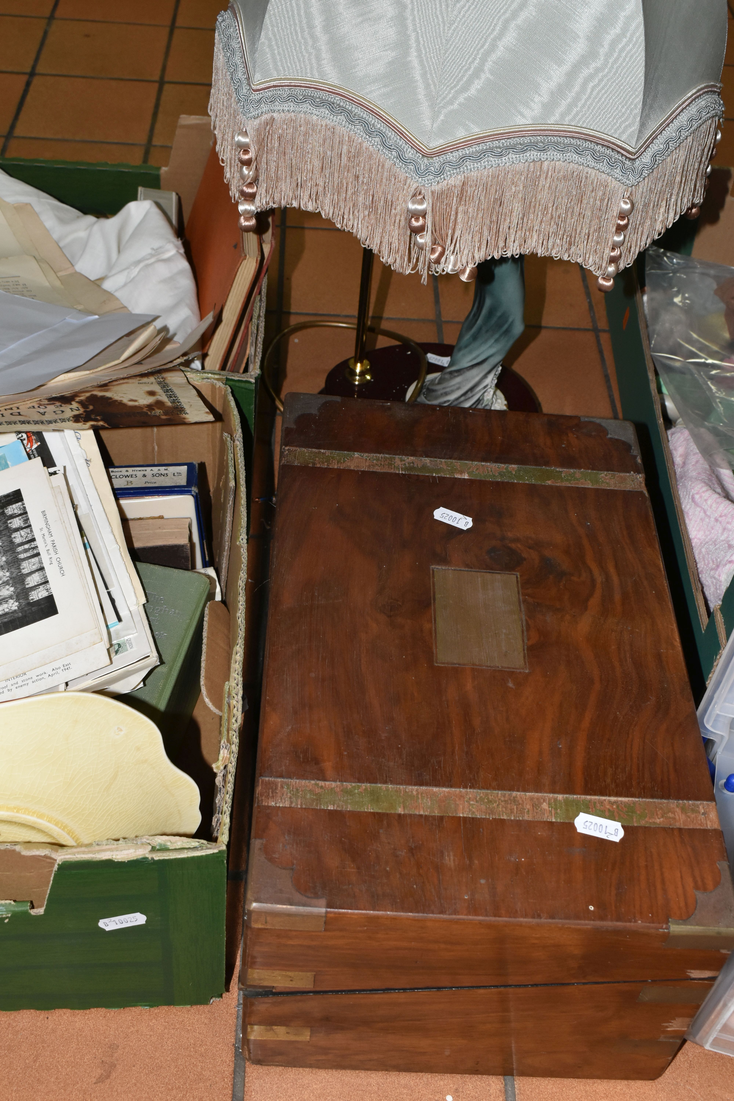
End to end, the maroon lamp base plate spans about 166 millimeters.
In the depth comparison of the maroon lamp base plate and the brass banding on box at (x=479, y=803), the closer one is the brass banding on box.
The object referred to as the brass banding on box at (x=479, y=803) is roughly 251 millimeters long.
